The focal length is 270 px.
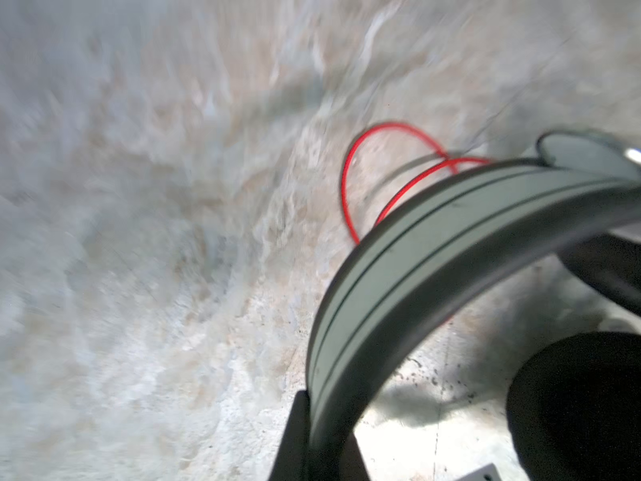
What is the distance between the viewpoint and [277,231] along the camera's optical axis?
0.599 feet

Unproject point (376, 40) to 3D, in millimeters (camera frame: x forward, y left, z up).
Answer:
(188, -38, 127)

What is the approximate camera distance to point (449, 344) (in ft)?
0.592

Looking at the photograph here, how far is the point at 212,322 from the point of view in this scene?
0.180 m

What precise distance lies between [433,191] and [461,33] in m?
0.174

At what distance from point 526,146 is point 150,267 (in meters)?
0.265

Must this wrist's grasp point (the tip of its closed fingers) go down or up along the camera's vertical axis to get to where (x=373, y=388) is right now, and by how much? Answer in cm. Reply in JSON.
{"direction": "up", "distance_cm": 2.5}

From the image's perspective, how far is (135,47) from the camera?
187 mm

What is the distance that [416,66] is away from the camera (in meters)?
0.187

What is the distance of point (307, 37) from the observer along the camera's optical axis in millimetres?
187

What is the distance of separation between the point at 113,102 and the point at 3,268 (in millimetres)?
133

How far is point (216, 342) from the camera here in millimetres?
180

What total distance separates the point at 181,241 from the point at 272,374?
105 millimetres

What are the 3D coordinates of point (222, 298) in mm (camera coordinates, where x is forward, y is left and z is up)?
(181, 67, -37)

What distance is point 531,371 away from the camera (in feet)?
0.569

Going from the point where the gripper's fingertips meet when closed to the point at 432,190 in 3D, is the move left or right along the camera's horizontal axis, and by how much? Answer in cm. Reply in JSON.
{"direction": "right", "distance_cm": 3.4}

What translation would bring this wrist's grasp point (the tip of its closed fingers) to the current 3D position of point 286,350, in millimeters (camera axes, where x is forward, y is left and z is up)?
(87, 20, -17)

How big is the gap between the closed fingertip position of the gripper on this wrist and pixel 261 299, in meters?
0.097

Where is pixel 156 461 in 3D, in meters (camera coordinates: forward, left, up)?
(0.177, 0.112, -0.141)

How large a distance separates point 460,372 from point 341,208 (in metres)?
0.129

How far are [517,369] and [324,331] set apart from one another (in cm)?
17.5

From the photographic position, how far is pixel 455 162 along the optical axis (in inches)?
7.22
